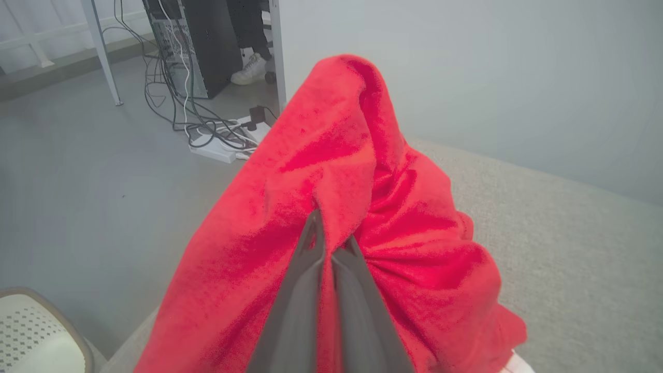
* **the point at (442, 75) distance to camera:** 21 in.
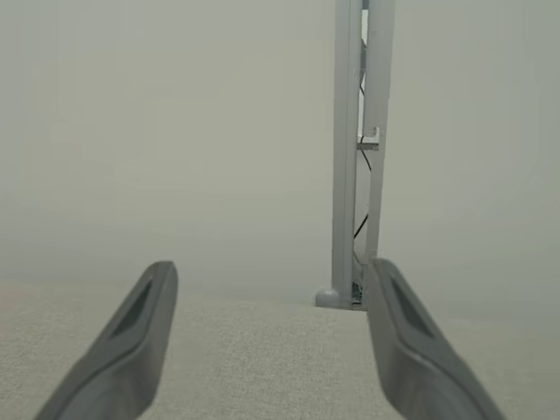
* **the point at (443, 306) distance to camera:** 29 in.
